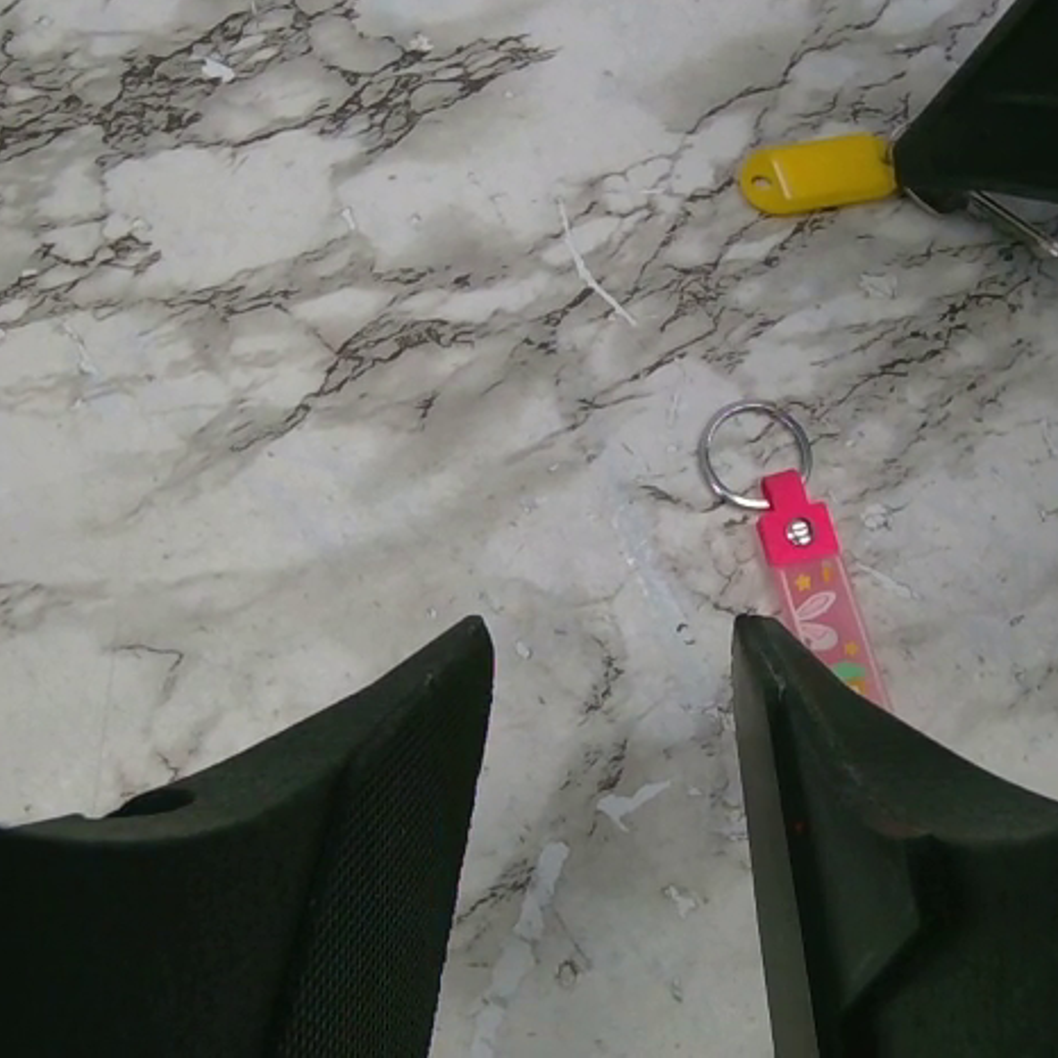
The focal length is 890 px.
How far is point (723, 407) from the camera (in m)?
0.239
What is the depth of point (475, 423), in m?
0.228
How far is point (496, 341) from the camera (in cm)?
23.4
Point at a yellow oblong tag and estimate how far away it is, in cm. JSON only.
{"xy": [800, 178], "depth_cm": 25.1}
